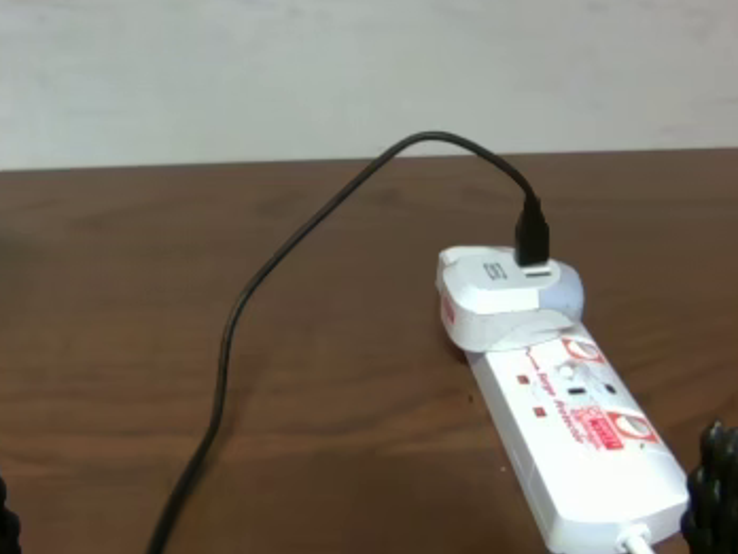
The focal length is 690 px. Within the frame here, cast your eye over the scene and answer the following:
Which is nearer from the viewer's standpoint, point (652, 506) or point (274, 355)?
point (652, 506)

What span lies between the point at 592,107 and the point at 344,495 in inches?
18.21

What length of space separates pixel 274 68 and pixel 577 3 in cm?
26.1

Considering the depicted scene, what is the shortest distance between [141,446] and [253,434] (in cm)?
5.4

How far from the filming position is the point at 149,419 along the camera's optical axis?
34.4 cm

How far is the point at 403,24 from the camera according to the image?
22.40 inches

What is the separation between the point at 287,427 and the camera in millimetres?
342

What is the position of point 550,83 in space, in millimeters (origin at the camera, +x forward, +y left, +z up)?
(615, -160, 172)

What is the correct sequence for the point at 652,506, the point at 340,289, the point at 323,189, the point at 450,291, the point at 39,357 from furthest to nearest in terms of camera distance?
the point at 323,189 → the point at 340,289 → the point at 39,357 → the point at 450,291 → the point at 652,506

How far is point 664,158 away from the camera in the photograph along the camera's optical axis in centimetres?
65.2

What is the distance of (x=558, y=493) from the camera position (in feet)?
0.935

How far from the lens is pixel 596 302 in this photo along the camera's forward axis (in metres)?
0.446

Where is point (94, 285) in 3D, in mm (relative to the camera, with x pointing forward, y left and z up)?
(443, 181, -6)

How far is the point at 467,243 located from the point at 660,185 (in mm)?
211

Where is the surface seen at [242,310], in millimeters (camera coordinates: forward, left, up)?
(424, 78, -21)

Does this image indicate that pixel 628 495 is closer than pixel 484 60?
Yes

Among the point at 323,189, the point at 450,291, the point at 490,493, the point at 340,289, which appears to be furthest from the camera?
the point at 323,189

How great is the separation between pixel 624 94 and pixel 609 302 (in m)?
0.270

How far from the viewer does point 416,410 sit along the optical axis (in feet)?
1.167

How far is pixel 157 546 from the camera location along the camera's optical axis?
0.279 m

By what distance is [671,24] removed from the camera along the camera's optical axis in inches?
23.65

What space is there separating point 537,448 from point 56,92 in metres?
0.477

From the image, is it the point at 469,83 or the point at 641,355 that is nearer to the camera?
the point at 641,355
